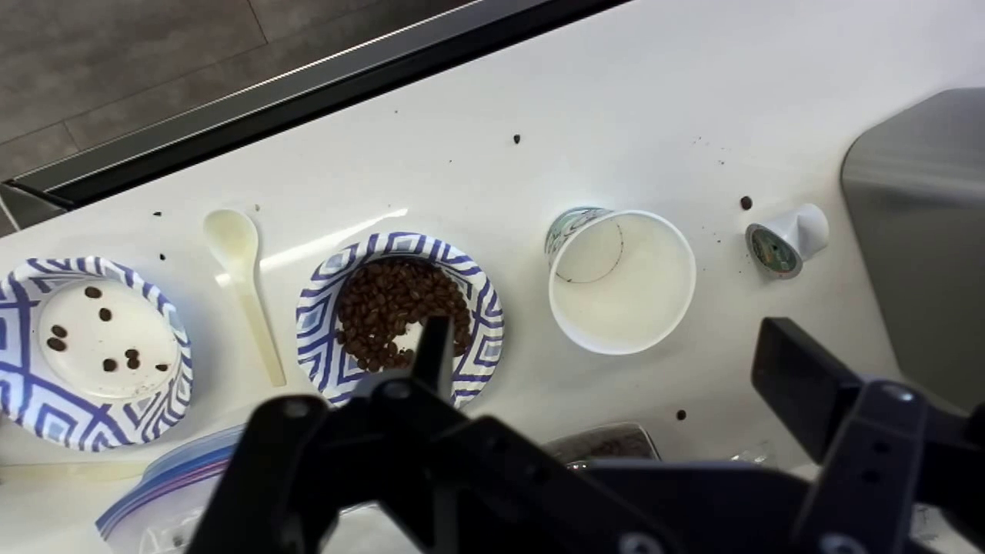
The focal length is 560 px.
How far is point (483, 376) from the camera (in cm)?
42.9
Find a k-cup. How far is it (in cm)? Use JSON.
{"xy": [789, 236], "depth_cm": 40.7}
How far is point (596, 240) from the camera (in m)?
0.43
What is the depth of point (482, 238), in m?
0.43
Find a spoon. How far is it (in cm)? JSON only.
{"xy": [250, 300], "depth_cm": 42.4}
